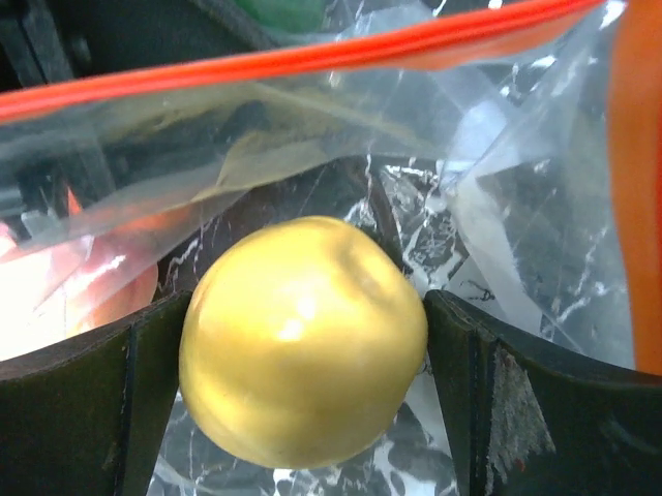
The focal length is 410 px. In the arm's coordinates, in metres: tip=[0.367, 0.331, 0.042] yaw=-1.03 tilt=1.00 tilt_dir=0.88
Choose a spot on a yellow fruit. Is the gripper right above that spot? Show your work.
Yellow fruit: pixel (304, 340)
Where the gripper would land: (309, 297)
Gap right in the image: about 0.020 m
Gap up in the image: about -0.007 m
Image right, in the arm's axes = (cos(yaw), sin(yaw)) = (cos(-1.03), sin(-1.03)) = (0.515, -0.857)
Image up, in the arm's axes = (-sin(yaw), cos(yaw)) = (0.857, 0.515)
Move = gap right * image right + gap up * image up = 0.020 * (0.515, -0.857) + (-0.007) * (0.857, 0.515) = (0.004, -0.021) m
New position = tip + move = (0.367, 0.331) + (0.004, -0.021) = (0.371, 0.310) m
Distance to move = sqrt(0.004^2 + (-0.021)^2) = 0.021 m
Lined up (within 0.02 m)? 0.021 >= 0.02, so no
